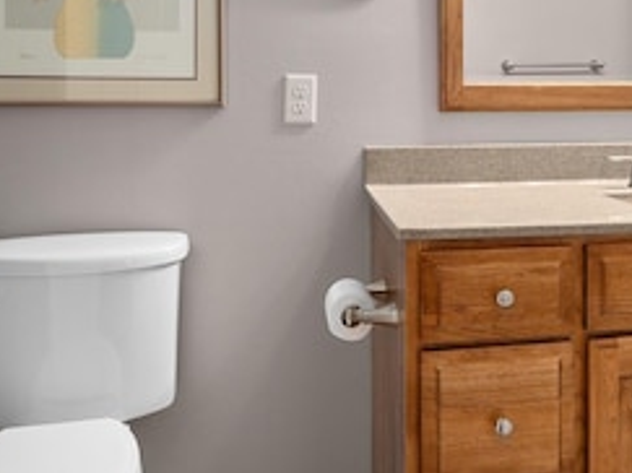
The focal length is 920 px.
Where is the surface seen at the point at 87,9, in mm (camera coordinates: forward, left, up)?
(2142, 507, 517)

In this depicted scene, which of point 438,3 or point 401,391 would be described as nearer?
point 401,391

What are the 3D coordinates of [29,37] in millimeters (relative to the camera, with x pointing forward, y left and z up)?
(2142, 624, 448)

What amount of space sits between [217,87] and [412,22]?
49cm

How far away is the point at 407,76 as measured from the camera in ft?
7.27

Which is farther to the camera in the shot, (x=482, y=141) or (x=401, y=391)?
(x=482, y=141)

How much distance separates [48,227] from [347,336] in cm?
76

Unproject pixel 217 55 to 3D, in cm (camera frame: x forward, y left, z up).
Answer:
(217, 22, 42)

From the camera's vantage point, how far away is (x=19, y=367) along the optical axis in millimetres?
2010

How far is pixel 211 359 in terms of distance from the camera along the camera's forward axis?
90.0 inches

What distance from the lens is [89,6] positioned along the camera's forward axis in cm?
214

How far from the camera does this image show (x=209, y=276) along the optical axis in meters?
2.26

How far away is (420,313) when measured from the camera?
163 cm

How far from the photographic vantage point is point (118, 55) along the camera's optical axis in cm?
216

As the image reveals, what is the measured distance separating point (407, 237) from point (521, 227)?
207mm

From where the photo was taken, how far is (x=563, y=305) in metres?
1.65

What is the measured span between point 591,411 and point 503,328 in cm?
23

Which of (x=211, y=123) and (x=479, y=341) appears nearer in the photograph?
(x=479, y=341)

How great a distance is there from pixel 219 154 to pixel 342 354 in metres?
0.56

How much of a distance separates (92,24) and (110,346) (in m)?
0.71

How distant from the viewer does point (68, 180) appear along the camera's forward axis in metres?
2.21
